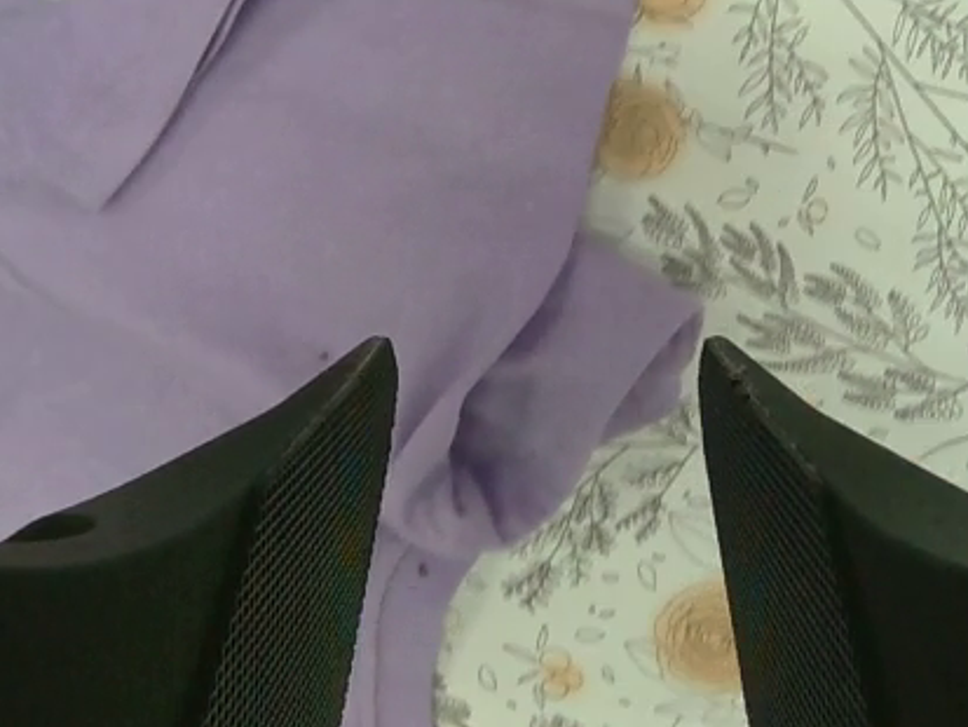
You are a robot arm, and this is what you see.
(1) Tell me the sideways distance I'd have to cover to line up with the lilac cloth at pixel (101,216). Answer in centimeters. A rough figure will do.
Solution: 13 centimeters to the left
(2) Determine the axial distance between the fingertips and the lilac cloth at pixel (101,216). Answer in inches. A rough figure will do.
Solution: Approximately 4 inches
